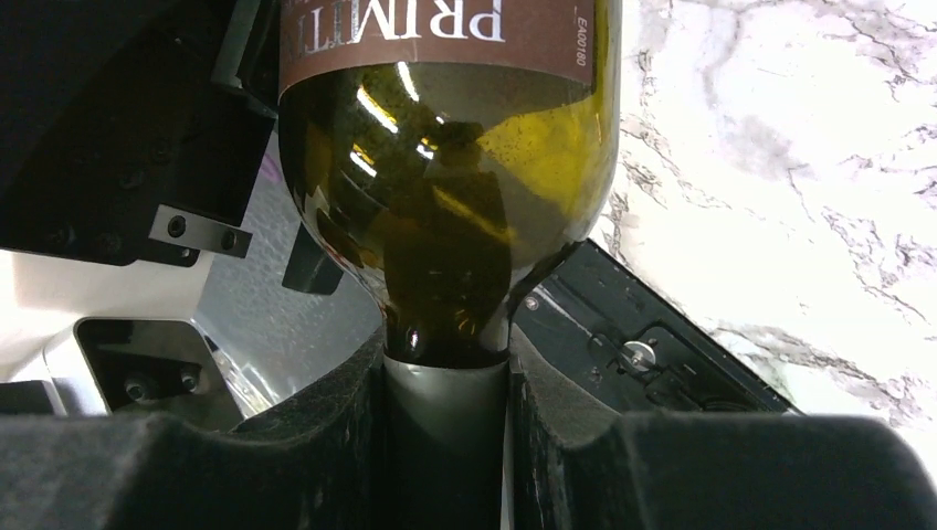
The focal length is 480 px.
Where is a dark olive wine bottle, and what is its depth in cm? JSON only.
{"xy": [450, 96], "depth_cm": 8.1}
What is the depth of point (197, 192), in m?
0.135
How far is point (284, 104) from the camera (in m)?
0.098
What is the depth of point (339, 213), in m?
0.093
